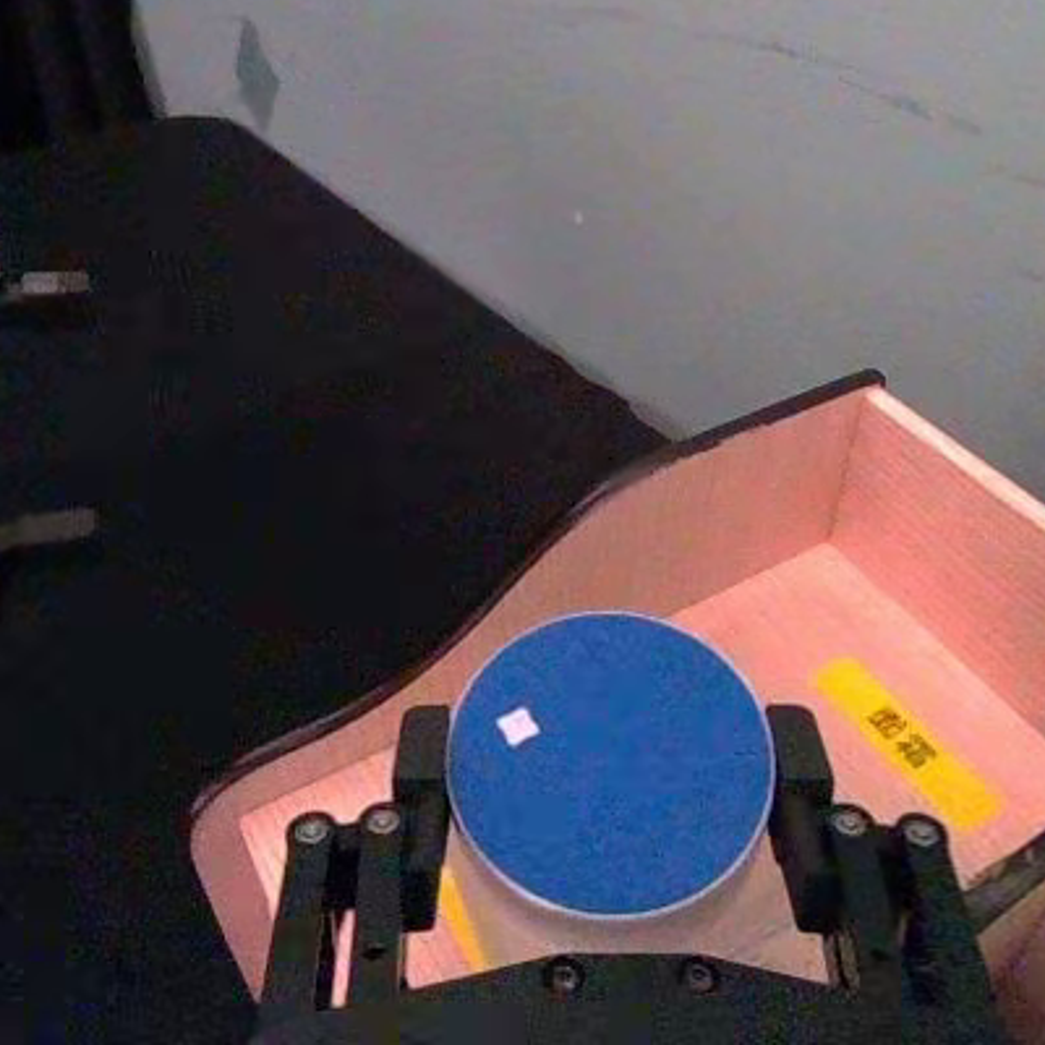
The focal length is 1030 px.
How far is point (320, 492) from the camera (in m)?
0.43
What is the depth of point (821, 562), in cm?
28.6
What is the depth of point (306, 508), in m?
0.43
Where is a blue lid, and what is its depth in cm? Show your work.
Position in the image: (610, 769)
Opposite edges: (451, 778), (771, 752)
Span in pixels = √((771 - 451)² + (778 - 752)²) = 321 px
Physical span ≈ 4.6 cm
Depth = focal length × physical span / span in pixels = 1030 × 4.6 / 321 = 14.8 cm
